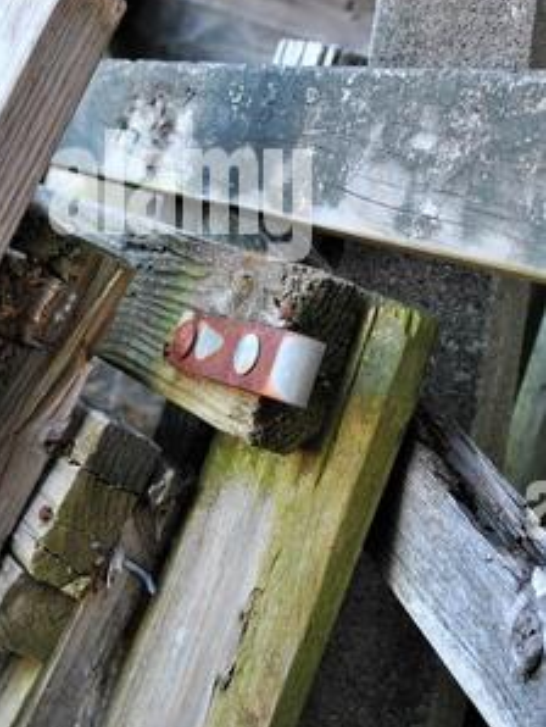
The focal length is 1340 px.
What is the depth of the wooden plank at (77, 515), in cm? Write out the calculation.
Endpoints: (126, 428), (41, 582)
Physical span ≈ 19.4 cm
Apparent span = sqrt((126 - 41)^2 + (582 - 428)^2) = 176 px
Depth = focal length * physical span / apparent span = 1340 * 19.4 / 176 = 147.7 cm
